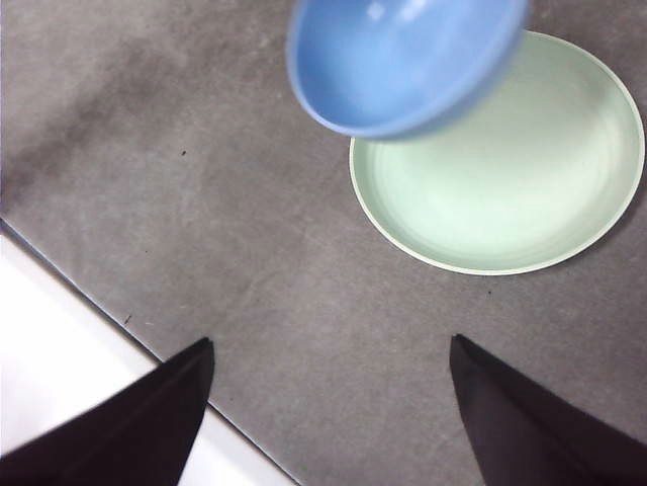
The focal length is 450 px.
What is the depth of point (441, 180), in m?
0.355
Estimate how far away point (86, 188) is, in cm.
43.8
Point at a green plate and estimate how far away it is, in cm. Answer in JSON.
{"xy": [501, 192], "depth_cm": 34.0}
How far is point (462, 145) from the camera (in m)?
0.361
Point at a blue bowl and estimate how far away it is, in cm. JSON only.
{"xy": [380, 68], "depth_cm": 31.0}
